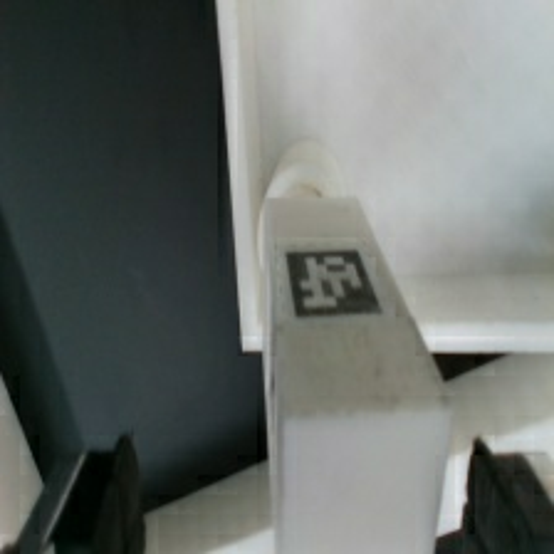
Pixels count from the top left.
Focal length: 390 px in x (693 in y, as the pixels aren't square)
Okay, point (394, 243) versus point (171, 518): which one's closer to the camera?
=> Point (394, 243) is closer to the camera.
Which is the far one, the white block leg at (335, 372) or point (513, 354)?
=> Farther: point (513, 354)
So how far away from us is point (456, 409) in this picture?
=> Around 16.7 centimetres.
